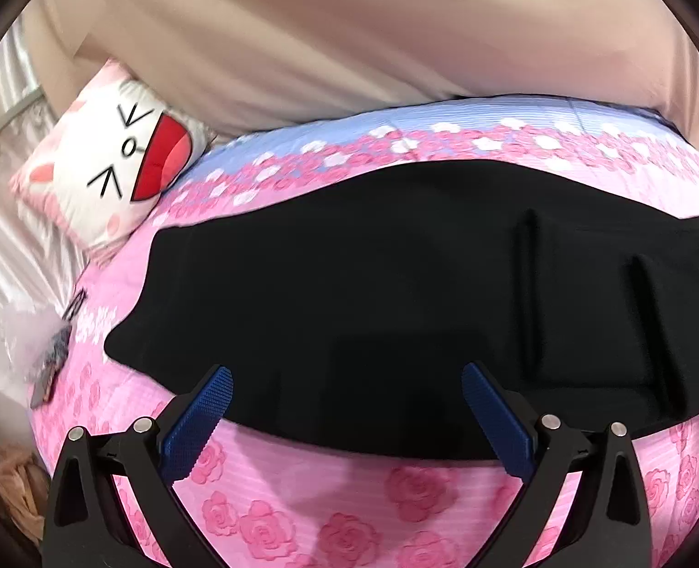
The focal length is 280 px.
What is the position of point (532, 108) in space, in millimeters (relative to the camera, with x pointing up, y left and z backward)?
(270, -284, -304)

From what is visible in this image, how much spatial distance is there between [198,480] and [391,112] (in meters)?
0.507

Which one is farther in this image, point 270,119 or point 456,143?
point 270,119

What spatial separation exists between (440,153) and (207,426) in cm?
32.7

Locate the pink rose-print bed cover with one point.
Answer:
[347,524]

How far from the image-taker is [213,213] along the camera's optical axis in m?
0.341

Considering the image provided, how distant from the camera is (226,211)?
0.332 meters

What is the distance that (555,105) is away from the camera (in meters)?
0.292

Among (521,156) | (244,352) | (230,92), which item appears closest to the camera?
(244,352)

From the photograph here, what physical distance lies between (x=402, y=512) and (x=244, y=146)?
22.76 inches

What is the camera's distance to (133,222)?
41.2 cm

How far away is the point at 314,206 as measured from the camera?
239 millimetres

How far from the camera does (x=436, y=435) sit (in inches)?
4.90

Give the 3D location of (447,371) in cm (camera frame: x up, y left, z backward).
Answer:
(-4.7, -5.3, -14.1)

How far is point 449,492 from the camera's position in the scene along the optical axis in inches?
4.21

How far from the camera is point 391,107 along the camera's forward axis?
40.0cm

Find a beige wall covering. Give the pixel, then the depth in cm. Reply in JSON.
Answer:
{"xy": [370, 52], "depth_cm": 29.6}

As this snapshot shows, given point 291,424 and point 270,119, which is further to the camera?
point 270,119

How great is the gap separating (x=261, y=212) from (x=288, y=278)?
0.098 meters
